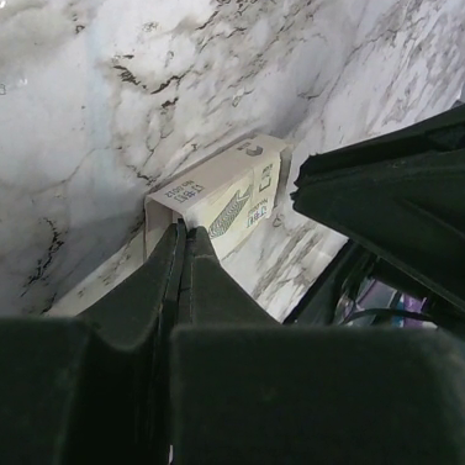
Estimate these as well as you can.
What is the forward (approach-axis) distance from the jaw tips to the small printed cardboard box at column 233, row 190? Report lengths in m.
0.017 metres
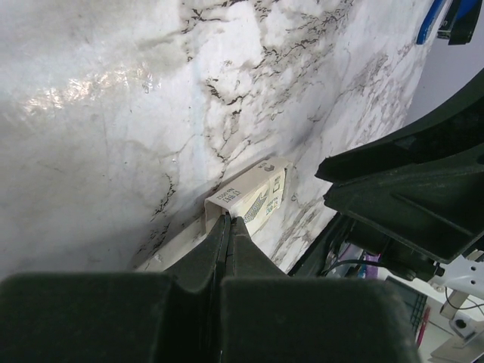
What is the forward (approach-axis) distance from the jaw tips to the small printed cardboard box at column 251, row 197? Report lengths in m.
0.013 metres
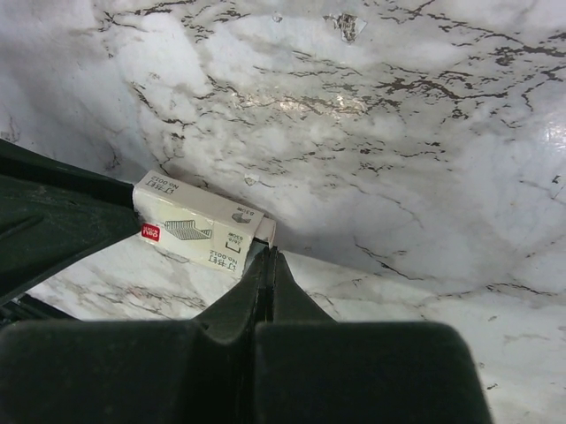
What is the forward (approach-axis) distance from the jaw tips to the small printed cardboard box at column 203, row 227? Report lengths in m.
0.009 metres
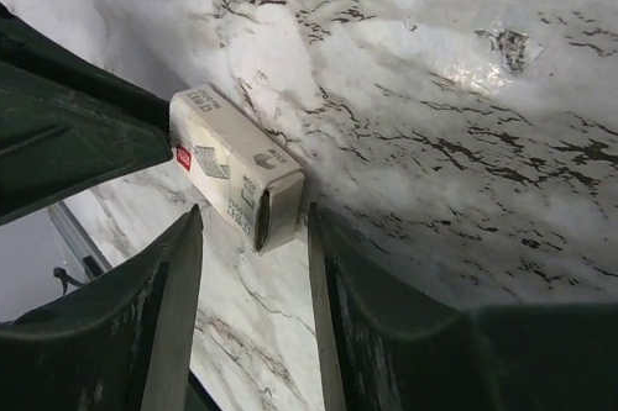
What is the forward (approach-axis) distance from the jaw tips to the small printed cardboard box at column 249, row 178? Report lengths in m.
0.007 metres
